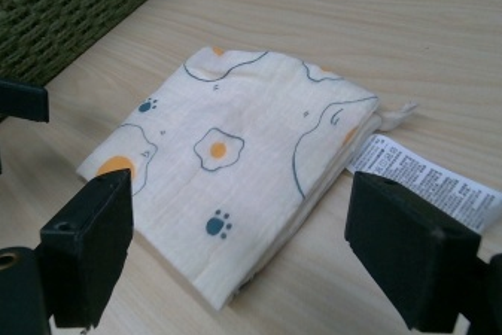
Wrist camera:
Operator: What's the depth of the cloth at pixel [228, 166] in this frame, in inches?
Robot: 7.6 inches.
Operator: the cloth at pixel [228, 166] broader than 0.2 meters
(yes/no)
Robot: No.
